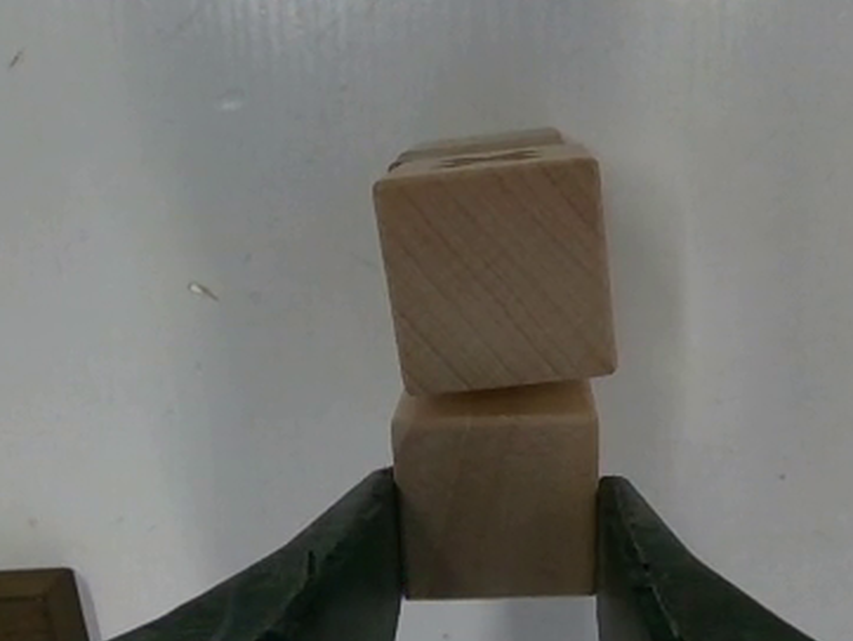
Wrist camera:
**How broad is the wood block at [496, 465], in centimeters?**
2.8

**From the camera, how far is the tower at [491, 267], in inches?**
4.9

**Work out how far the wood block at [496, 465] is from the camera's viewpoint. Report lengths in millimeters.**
132

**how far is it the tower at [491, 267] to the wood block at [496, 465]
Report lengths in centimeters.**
2.8

